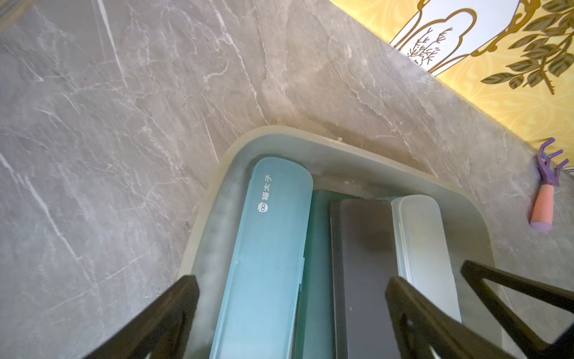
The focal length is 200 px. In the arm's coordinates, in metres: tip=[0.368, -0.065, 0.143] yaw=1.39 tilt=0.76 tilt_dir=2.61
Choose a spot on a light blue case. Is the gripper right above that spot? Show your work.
Light blue case: at (254, 331)
Going straight down, the gripper lands at: (253, 255)
Gap right in the picture ≈ 0.004 m
Gap up in the picture ≈ -0.064 m
Picture right, in the arm's axes = (cos(yaw), sin(yaw)) = (cos(1.39), sin(1.39)) = (0.180, 0.984)
Picture up, in the arm's axes = (-sin(yaw), cos(yaw)) = (-0.984, 0.180)
Move = gap right × picture right + gap up × picture up = 0.004 × (0.180, 0.984) + (-0.064) × (-0.984, 0.180) = (0.064, -0.008) m
New position = tip + move = (0.368, -0.065) + (0.064, -0.008) = (0.432, -0.073) m
Length of the move = √(0.064² + (-0.008)²) = 0.064 m
Lined up (within 0.02 m)? 0.064 ≥ 0.02, so no
